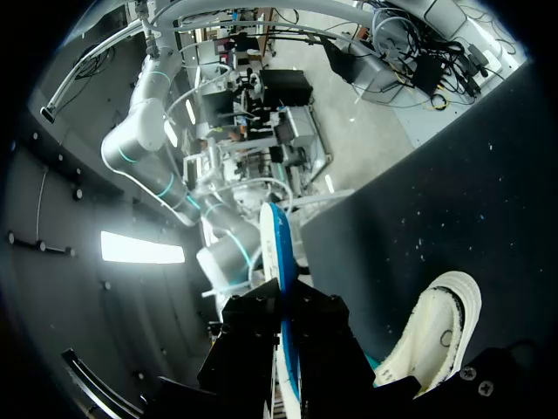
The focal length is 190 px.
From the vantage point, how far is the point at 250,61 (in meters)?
3.261

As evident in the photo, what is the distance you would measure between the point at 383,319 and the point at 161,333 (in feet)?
12.721

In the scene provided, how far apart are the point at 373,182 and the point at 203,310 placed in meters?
5.469

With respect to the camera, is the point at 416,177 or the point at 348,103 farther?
the point at 348,103

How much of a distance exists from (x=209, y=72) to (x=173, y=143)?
2910 mm

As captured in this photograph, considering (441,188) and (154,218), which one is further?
(154,218)

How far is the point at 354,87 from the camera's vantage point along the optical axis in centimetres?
71.9

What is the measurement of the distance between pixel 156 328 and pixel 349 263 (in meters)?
3.712

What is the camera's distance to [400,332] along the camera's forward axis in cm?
21.9

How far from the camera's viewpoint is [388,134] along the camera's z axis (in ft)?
3.167

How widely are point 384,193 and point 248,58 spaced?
478.5 centimetres

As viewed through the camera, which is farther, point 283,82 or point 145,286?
point 145,286

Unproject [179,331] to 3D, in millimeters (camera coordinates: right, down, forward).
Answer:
(-2332, 2597, 2997)

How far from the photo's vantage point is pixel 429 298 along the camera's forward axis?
0.128 metres

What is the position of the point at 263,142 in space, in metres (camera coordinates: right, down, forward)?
(-0.240, -0.847, 2.062)

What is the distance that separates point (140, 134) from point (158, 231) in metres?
3.949

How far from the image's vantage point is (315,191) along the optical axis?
2.329 metres

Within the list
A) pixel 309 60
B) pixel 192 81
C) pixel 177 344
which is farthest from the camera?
pixel 192 81

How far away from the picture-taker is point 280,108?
194.8 centimetres

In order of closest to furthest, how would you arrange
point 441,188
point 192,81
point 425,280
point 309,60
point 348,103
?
1. point 441,188
2. point 425,280
3. point 348,103
4. point 309,60
5. point 192,81

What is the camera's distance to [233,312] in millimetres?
75

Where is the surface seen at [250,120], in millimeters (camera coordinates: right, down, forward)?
(-422, -1181, 2096)

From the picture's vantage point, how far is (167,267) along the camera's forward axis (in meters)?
3.348
